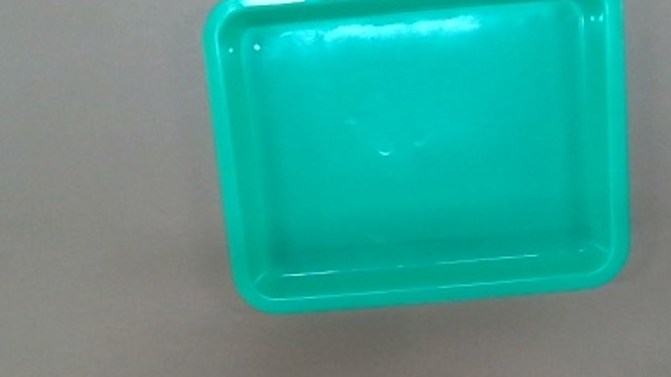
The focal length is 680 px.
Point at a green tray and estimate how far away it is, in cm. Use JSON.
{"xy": [420, 133], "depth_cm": 57.1}
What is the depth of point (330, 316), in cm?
59.9
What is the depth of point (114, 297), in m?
0.597
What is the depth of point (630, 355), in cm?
60.3
